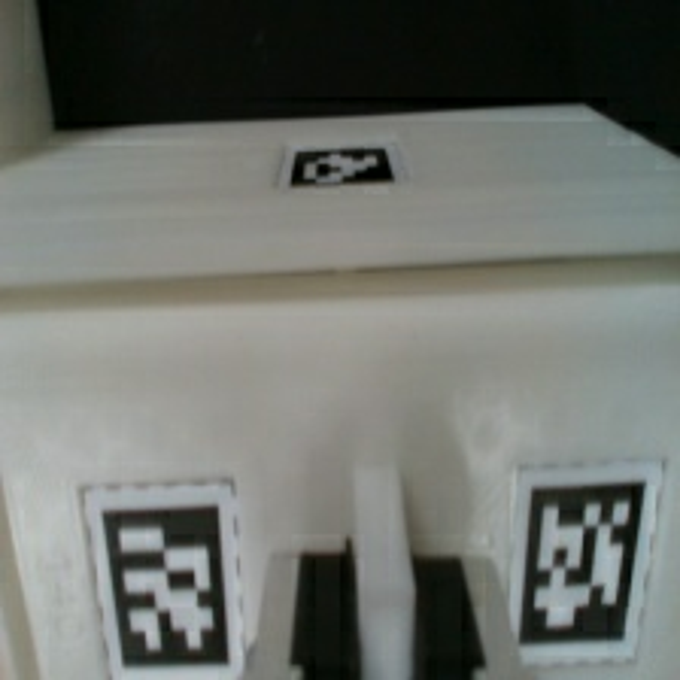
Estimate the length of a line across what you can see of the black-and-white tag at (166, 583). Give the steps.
Physical size: about 2.1 cm
Opposite edges: (99, 587), (239, 579)
Apparent size = sqrt((239 - 99)^2 + (587 - 579)^2) = 140 px
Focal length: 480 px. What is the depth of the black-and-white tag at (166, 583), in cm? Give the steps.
Distance = focal length * physical size / apparent size = 480 * 2.1 / 140 = 7.2 cm
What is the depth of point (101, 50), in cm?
11.5
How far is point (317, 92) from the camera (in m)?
0.12
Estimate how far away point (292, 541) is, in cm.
7.1
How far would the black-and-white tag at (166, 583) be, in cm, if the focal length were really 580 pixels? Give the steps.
Distance = focal length * physical size / apparent size = 580 * 2.1 / 140 = 8.7 cm
